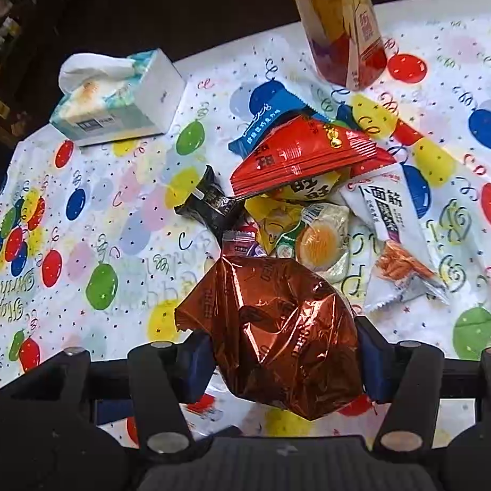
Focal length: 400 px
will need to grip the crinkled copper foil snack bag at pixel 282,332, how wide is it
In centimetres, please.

6.6 centimeters

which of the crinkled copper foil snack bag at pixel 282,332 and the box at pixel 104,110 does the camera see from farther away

the box

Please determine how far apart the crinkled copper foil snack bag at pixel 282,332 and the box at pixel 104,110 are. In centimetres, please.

38.3 centimeters

